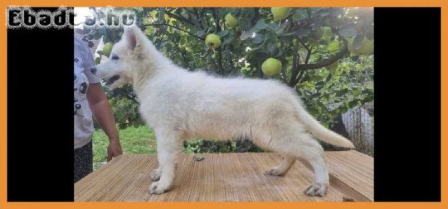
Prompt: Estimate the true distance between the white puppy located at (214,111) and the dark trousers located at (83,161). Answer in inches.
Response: roughly 21.9 in

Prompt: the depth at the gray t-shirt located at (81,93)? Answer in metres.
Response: roughly 1.932 m

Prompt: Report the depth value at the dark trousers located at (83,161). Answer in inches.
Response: roughly 77.8 in

